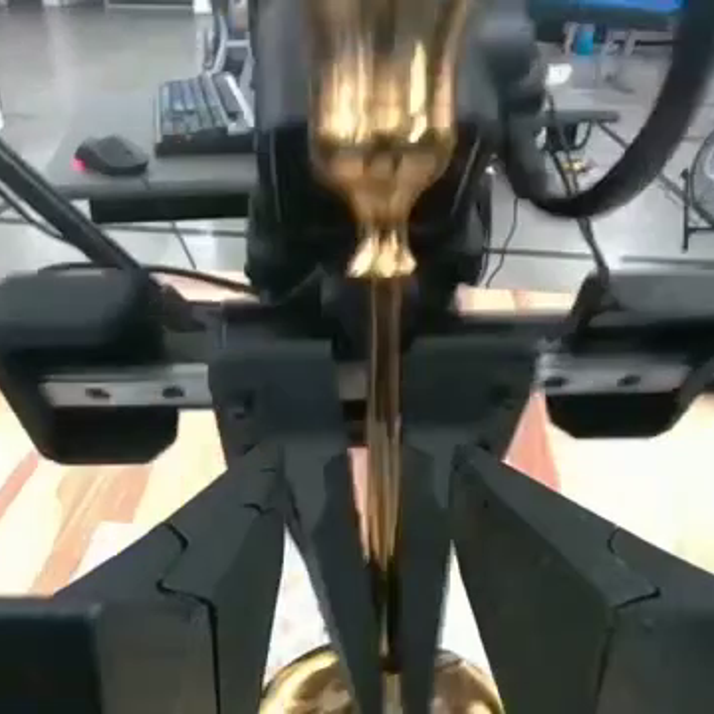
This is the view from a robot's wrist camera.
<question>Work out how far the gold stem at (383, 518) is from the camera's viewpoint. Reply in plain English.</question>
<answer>Close to 0.129m.</answer>
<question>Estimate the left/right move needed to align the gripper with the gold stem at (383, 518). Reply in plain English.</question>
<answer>Roughly 0.005m right for the gold stem at (383, 518).</answer>
